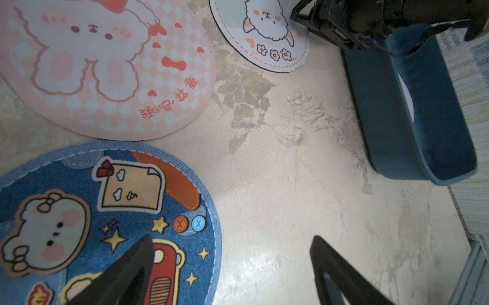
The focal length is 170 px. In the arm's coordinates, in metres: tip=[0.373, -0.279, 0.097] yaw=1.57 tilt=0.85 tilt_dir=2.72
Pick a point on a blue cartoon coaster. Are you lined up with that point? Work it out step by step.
Blue cartoon coaster: at (95, 195)
Going straight down, the gripper lands at: (204, 227)
Gap right in the image ≈ -0.087 m
Gap up in the image ≈ 0.027 m
Image right, in the arm's axes = (cos(yaw), sin(yaw)) = (cos(1.57), sin(1.57)) = (0.001, 1.000)
Image up, in the arm's axes = (-sin(yaw), cos(yaw)) = (-1.000, 0.001)
Move = gap right × image right + gap up × image up = -0.087 × (0.001, 1.000) + 0.027 × (-1.000, 0.001) = (-0.027, -0.087) m
New position = tip + move = (0.373, -0.279) + (-0.027, -0.087) = (0.346, -0.366) m
Distance to move = √((-0.027)² + (-0.087)²) = 0.091 m
Lined up (within 0.02 m)? 0.091 ≥ 0.02, so no
